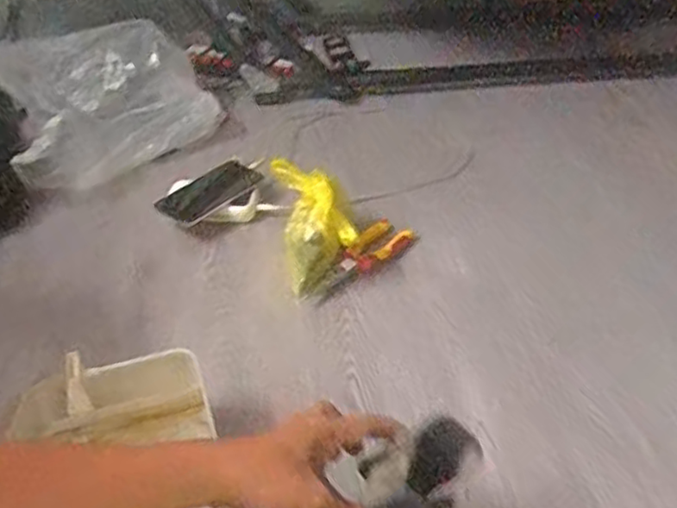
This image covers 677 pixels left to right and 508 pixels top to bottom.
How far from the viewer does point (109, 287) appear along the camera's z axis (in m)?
0.82

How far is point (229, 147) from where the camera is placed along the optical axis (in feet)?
3.75

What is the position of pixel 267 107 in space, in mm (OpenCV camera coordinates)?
(-131, -271, 1223)

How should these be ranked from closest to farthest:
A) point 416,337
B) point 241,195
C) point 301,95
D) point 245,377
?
1. point 245,377
2. point 416,337
3. point 241,195
4. point 301,95

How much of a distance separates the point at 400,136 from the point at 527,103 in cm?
25.4

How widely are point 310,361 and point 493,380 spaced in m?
0.23

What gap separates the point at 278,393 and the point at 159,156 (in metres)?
0.54

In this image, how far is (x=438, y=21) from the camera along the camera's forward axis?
1333 mm

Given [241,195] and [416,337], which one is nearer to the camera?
[416,337]

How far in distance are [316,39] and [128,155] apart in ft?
1.51

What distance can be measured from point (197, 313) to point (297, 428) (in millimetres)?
380

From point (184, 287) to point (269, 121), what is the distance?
447 millimetres

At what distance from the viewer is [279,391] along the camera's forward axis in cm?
73.5

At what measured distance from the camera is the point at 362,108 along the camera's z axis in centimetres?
123.2

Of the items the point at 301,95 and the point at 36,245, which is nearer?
the point at 36,245

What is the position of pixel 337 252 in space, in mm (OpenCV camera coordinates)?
(-1, -2, 836)

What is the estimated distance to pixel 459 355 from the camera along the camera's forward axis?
829 millimetres

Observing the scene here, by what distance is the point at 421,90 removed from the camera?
1257mm

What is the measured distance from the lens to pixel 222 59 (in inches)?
56.16

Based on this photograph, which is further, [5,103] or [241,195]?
[5,103]

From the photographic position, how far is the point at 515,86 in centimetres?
125.4

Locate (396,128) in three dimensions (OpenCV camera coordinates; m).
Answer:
(0.103, -0.225, 1.182)

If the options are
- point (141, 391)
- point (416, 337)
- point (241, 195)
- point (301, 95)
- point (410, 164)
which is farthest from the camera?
point (301, 95)
